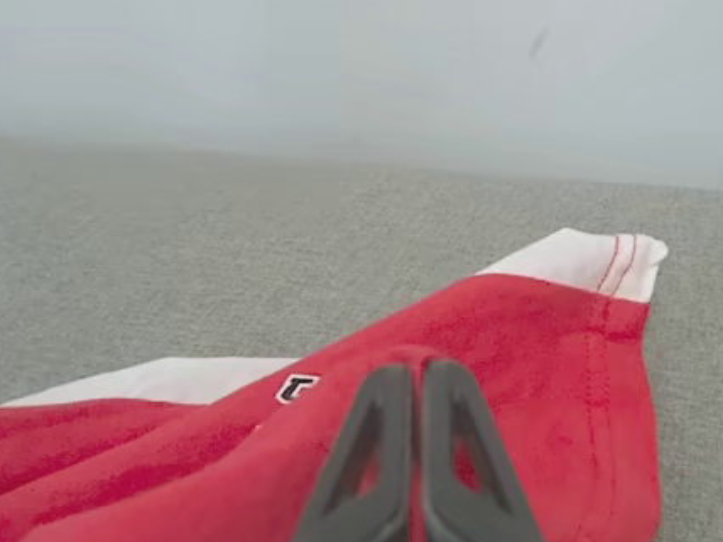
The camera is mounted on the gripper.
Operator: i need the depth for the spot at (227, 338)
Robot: Looks like 27.3 cm.
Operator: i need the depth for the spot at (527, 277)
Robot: Looks like 23.1 cm.
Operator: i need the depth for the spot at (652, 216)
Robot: Looks like 30.5 cm.
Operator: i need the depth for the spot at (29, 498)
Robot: Looks like 20.0 cm.
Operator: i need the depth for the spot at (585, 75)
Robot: Looks like 44.9 cm.
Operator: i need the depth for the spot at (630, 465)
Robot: Looks like 19.9 cm.
